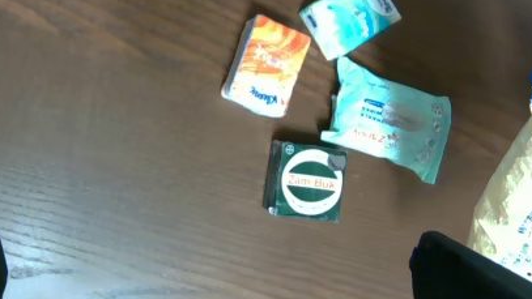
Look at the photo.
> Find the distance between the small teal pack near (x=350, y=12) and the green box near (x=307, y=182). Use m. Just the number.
0.151
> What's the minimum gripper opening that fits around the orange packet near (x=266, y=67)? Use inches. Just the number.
2.3
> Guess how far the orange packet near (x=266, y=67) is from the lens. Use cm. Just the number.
35.0
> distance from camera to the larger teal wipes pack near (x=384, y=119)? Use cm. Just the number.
36.8
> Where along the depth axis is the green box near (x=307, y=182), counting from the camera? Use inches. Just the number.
14.1
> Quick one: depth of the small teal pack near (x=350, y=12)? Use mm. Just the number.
368
